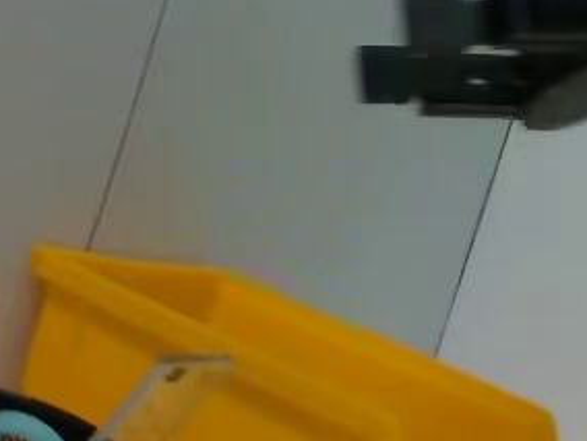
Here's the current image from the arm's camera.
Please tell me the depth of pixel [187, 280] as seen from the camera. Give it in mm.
It's 602mm away.
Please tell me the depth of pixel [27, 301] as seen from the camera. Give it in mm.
It's 534mm away.
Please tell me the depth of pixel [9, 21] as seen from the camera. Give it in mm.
It's 477mm away.
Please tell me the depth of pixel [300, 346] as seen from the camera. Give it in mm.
It's 599mm away.
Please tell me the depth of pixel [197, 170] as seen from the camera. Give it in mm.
It's 606mm away.
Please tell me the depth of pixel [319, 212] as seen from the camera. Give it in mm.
It's 712mm away.
